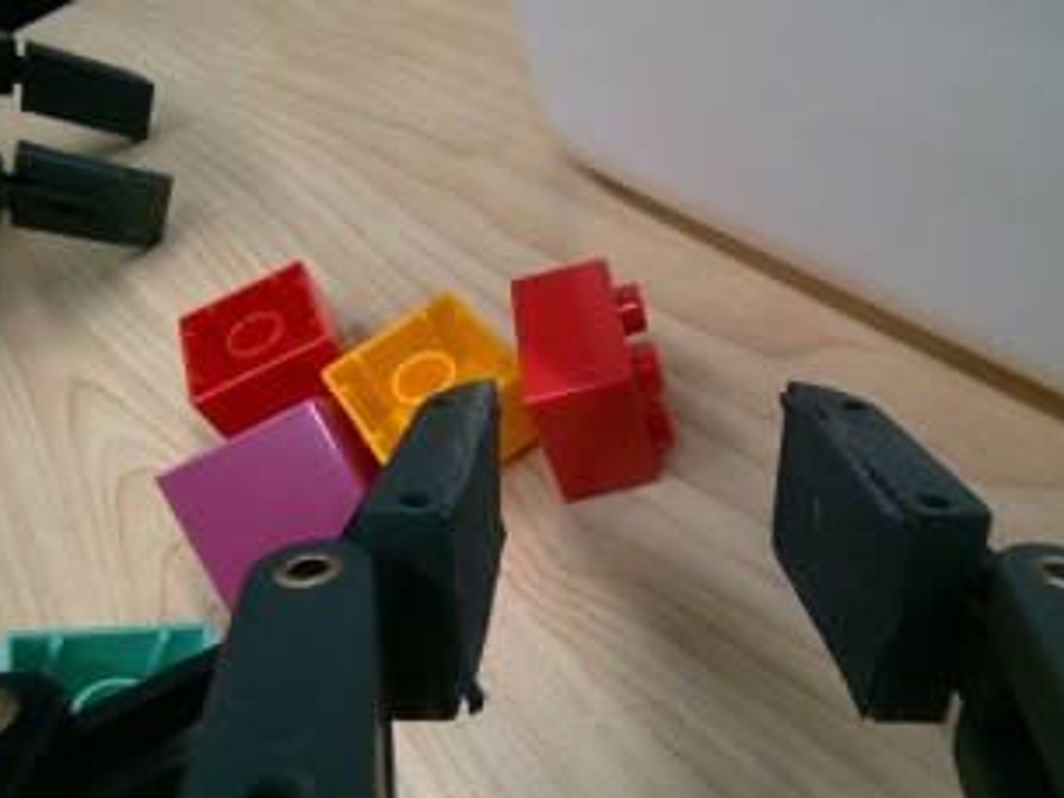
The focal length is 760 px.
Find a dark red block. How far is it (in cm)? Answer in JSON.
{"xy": [589, 376], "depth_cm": 12.6}
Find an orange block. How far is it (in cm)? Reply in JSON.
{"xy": [425, 372], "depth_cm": 15.1}
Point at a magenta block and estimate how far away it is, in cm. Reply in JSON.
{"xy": [278, 491], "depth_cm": 13.4}
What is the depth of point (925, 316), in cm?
14.0
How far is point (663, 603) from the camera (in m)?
0.132
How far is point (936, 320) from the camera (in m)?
0.138
